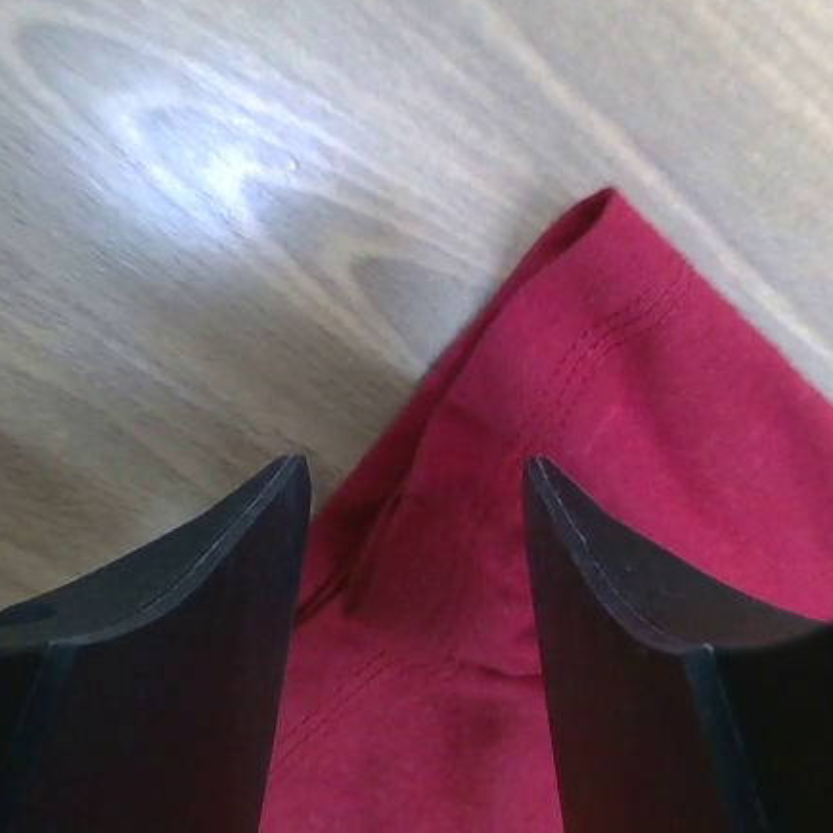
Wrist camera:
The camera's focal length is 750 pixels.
Moving straight along its axis, the tool tip reaches the level of the red cloth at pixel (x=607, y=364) after 3.2 centimeters.
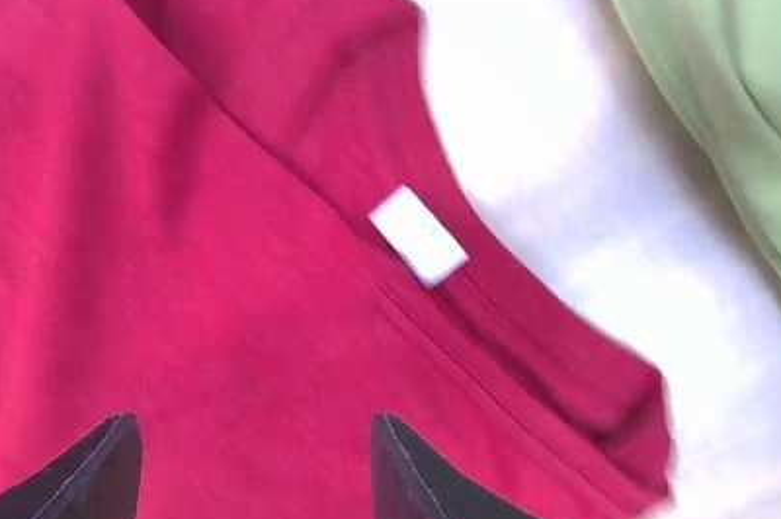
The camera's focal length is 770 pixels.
Moving straight along its axis, the tool tip reaches the level of the red cloth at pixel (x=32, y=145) after 14.5 centimeters.
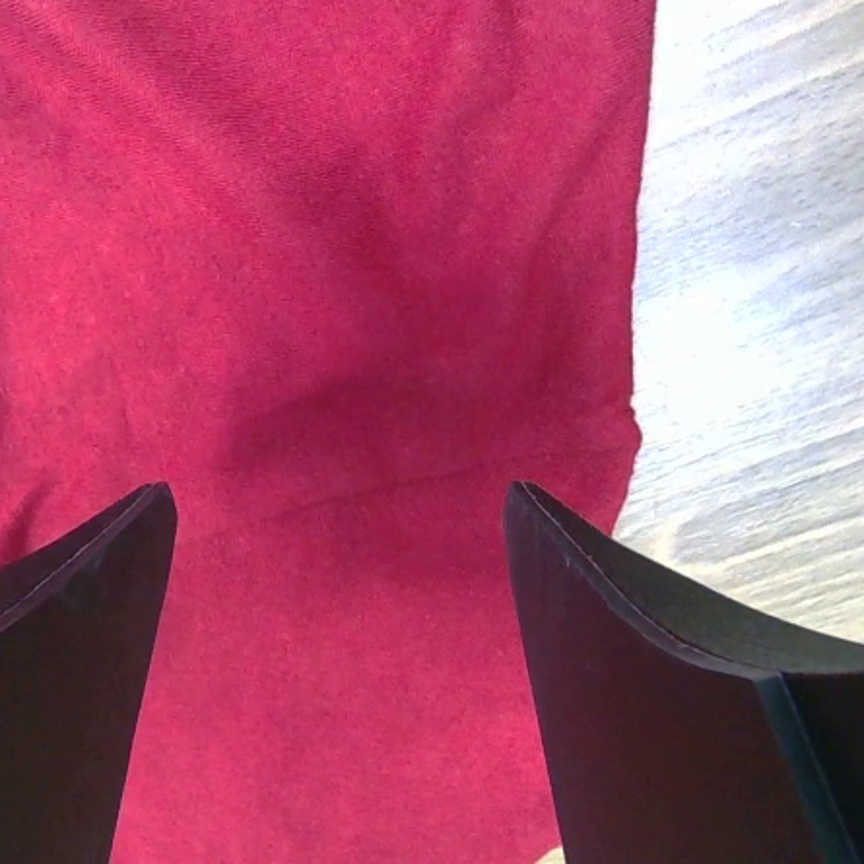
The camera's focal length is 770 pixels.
Moving straight along its axis, the tool tip reaches the level of the red cloth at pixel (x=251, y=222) after 5.3 centimeters.
